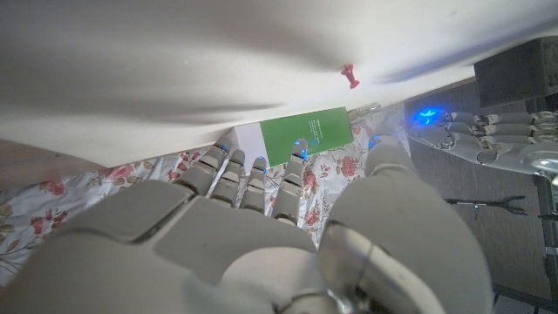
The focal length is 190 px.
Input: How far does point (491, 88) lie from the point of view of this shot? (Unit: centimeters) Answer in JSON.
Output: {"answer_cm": 23.8}
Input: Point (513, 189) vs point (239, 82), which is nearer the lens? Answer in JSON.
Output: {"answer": "point (239, 82)"}
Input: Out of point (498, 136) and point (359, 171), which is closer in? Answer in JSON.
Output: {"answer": "point (498, 136)"}
